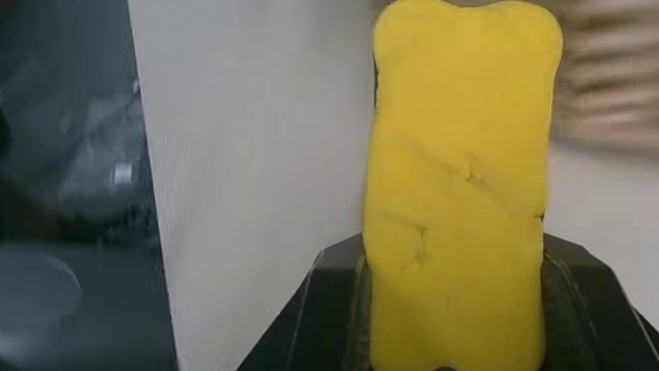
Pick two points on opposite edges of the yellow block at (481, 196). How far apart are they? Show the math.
Actual span: about 2.8 cm
Edge pixels: (365, 189), (546, 200)
Span in the image = sqrt((546 - 365)^2 + (200 - 189)^2) = 181 px
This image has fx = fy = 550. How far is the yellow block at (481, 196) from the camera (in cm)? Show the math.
Distance = focal length * actual span / span in the image = 550 * 2.8 / 181 = 8.5 cm
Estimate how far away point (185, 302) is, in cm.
18.8
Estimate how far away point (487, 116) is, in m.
0.087
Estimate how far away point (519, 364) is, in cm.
7.8
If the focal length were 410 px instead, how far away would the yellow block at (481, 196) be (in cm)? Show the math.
Distance = focal length * actual span / span in the image = 410 * 2.8 / 181 = 6.3 cm
